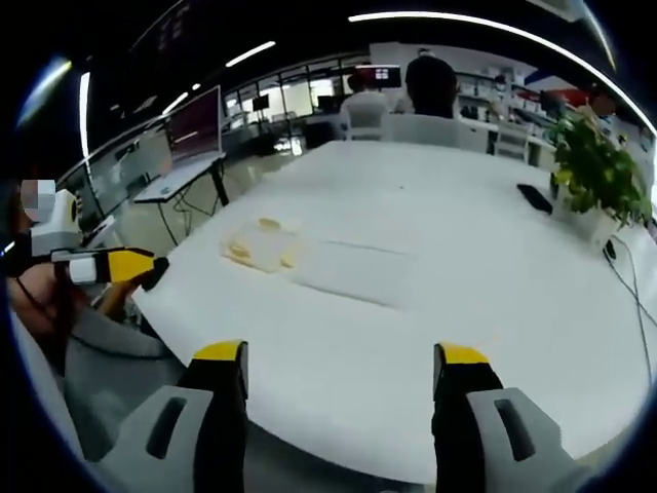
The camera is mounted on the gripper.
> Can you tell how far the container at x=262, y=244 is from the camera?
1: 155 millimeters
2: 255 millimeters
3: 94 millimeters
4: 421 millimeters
4
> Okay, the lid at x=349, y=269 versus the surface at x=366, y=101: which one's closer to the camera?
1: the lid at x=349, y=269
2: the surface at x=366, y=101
1
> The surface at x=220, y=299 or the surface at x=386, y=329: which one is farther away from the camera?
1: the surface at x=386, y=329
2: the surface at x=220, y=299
2
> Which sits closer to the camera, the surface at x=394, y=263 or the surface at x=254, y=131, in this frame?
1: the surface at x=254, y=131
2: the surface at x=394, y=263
2
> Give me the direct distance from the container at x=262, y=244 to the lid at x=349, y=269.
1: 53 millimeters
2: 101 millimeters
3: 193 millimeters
3
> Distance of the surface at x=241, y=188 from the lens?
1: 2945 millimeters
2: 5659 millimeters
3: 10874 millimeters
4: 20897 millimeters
1
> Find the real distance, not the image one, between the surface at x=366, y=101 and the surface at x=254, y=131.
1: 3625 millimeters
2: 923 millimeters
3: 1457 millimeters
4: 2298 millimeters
1
